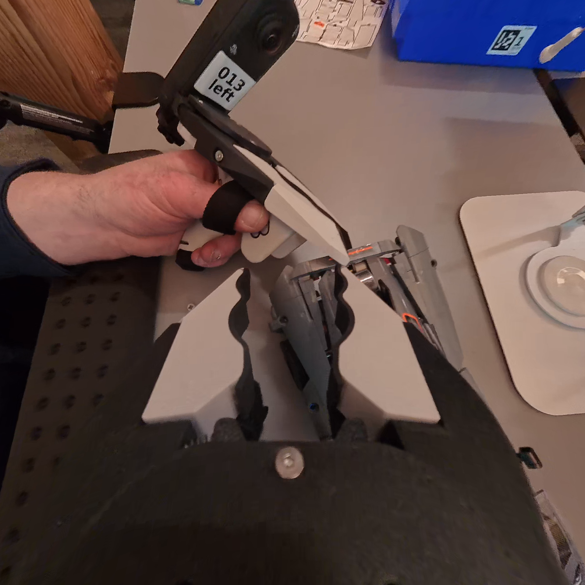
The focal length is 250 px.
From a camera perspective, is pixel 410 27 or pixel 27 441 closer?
pixel 27 441

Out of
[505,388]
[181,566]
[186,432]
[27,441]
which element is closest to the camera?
[181,566]

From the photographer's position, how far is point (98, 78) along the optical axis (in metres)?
0.481

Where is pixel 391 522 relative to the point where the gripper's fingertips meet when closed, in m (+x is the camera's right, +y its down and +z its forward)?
(0.016, 0.054, -0.110)

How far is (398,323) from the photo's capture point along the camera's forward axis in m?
0.092

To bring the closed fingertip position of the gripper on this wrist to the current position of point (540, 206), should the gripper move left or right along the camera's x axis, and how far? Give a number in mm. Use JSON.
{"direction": "right", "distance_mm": 280}

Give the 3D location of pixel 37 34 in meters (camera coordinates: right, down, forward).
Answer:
(-0.402, -0.407, 0.388)

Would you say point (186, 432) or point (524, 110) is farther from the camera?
point (524, 110)

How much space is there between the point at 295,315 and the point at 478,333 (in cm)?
19.4

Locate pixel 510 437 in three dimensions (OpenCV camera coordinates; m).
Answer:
(0.187, 0.124, 0.211)

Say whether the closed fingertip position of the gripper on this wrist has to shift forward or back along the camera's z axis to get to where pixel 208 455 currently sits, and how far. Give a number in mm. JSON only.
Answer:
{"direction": "back", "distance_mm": 102}

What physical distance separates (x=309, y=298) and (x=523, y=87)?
457mm

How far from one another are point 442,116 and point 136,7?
1.641 feet

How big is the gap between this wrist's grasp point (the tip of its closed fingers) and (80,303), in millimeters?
207

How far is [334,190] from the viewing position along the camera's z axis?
288 millimetres

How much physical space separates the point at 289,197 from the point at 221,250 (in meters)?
0.085

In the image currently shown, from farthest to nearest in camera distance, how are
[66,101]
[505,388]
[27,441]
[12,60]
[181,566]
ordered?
[66,101], [12,60], [505,388], [27,441], [181,566]

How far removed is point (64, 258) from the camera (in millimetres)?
196

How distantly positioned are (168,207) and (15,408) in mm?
256

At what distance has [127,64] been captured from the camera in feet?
1.147

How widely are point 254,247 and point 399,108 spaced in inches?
12.29

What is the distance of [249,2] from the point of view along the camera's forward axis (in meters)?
0.141

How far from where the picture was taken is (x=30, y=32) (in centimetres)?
38.4

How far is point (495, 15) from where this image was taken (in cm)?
29.9

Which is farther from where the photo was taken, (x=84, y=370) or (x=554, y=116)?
(x=554, y=116)

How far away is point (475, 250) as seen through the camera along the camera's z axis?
10.28 inches

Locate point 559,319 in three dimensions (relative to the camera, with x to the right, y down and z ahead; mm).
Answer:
(254, 26, 233)
